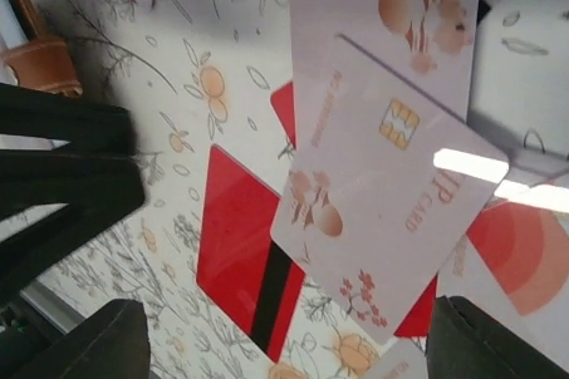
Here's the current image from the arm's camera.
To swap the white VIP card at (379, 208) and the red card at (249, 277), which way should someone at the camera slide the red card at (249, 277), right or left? right
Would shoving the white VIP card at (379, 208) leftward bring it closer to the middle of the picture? yes
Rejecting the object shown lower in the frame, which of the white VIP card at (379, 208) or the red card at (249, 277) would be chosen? the white VIP card
